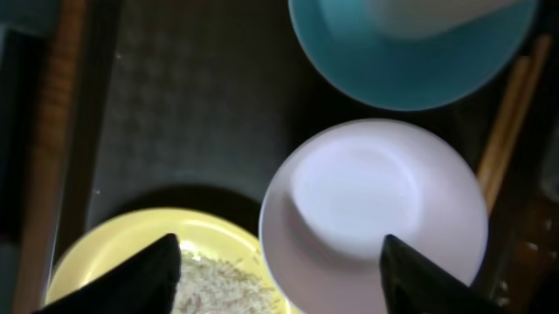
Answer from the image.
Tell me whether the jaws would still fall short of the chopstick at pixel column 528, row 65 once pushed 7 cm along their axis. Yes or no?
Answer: yes
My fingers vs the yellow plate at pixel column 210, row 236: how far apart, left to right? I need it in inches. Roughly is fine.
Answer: 2 in to the left
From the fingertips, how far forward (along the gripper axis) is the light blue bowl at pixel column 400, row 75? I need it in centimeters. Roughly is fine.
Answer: 11 cm
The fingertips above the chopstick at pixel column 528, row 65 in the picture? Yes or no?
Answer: no
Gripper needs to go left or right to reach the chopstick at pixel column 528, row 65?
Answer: right
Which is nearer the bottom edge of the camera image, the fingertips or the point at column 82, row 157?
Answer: the fingertips
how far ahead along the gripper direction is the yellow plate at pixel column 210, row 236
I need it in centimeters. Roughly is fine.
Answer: 8 cm
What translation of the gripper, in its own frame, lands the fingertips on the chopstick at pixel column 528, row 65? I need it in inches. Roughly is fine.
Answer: 6 in to the right; 2 in up; 5 in forward
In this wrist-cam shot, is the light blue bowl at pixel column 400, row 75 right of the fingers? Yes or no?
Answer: yes
